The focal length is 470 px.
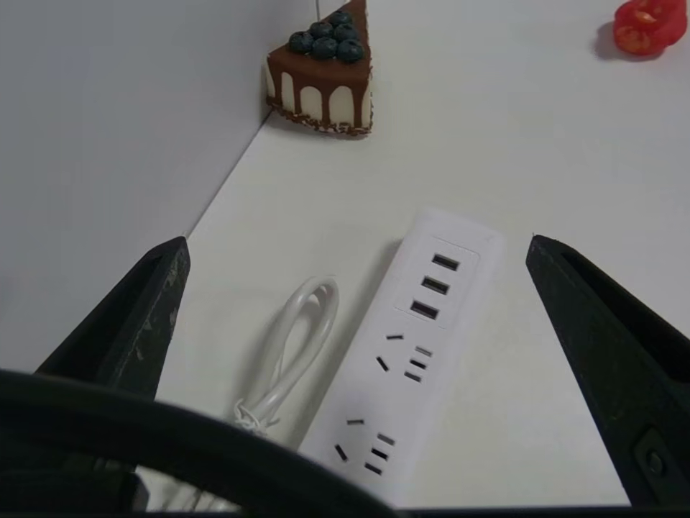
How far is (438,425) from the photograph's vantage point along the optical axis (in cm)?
23.0

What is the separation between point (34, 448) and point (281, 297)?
20.3 cm

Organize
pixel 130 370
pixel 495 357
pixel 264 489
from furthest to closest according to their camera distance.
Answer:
pixel 495 357, pixel 130 370, pixel 264 489

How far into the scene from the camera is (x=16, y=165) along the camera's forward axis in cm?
16.0

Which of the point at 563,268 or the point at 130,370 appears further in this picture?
the point at 563,268

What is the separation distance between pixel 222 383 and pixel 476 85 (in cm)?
26.5

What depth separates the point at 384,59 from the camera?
0.354 metres

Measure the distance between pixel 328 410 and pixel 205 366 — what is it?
8.1 cm

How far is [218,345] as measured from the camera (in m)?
0.252

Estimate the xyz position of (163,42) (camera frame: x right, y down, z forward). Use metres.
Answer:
(-0.083, -0.099, 0.208)

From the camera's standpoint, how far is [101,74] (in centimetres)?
18.1

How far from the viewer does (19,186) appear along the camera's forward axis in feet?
0.538

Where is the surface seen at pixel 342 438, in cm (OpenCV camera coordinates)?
(-0.1, 7.7, 19.9)

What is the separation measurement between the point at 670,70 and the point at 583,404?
25.6 cm

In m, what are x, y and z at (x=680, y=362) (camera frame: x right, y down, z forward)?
(0.059, 0.018, 0.084)

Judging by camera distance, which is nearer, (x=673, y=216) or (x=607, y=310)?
(x=607, y=310)

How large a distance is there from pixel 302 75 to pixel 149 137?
11.0cm

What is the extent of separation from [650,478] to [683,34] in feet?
1.208

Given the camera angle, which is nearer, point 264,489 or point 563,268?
point 264,489

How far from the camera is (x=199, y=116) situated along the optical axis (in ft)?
0.834

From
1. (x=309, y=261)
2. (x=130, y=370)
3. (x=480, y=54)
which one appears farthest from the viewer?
(x=480, y=54)

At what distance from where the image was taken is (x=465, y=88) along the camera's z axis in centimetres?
33.6

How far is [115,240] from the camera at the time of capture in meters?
0.224
